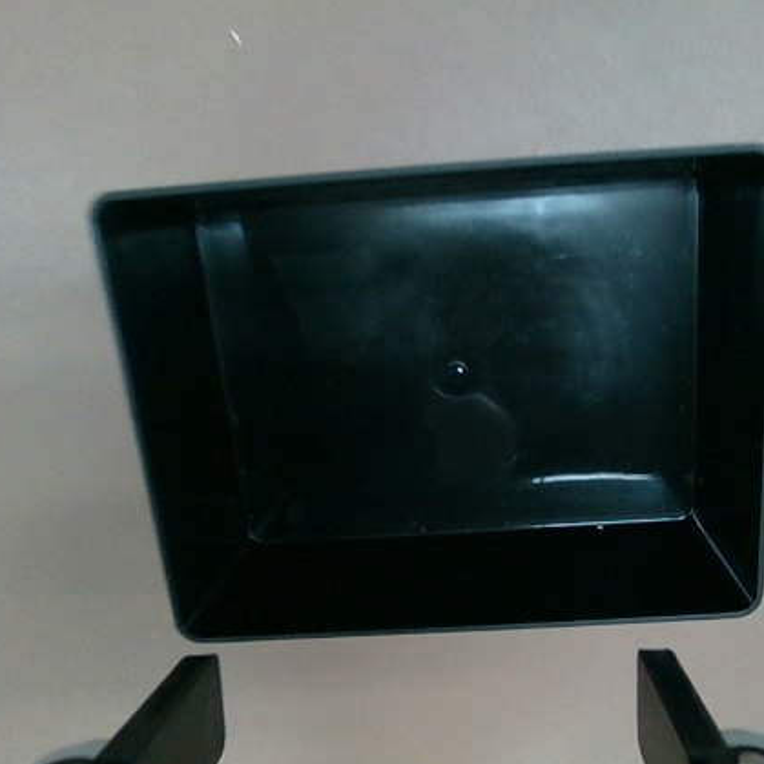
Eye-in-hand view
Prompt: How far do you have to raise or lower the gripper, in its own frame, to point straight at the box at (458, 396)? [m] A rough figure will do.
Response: up: 0.03 m

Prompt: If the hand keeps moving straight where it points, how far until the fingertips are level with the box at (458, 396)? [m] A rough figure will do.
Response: 0.29 m

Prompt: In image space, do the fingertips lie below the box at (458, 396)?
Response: yes

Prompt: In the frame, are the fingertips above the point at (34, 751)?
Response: yes

